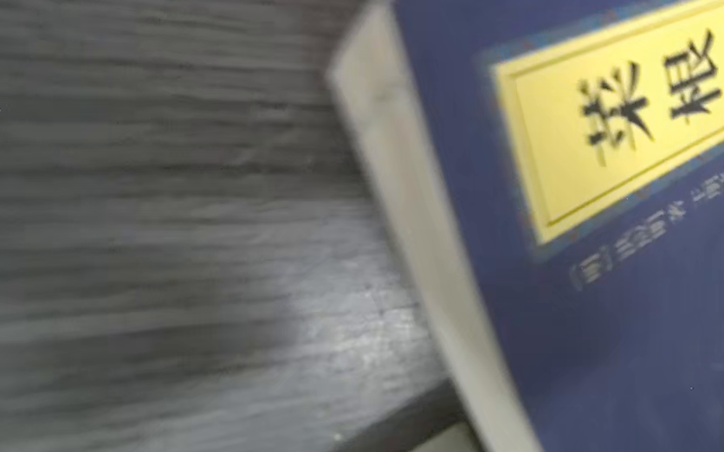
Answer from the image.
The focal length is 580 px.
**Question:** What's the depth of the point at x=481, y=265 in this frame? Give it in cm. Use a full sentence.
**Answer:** The distance between the lens and the point at x=481, y=265 is 9.5 cm.

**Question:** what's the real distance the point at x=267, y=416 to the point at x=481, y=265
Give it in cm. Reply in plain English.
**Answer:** Straight-line distance, the point at x=267, y=416 to the point at x=481, y=265: 5.7 cm.

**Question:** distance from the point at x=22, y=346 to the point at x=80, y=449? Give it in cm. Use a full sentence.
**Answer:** The actual distance between the point at x=22, y=346 and the point at x=80, y=449 is close to 2.0 cm.

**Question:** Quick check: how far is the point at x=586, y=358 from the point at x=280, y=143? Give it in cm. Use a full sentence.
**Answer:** The real-world distance between the point at x=586, y=358 and the point at x=280, y=143 is approximately 6.6 cm.

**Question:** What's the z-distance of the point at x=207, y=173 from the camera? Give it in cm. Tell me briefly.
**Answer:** The depth of the point at x=207, y=173 is 11.0 cm.

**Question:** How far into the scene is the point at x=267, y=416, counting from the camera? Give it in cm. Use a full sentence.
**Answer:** In camera coordinates, the point at x=267, y=416 has a depth of 12.9 cm.

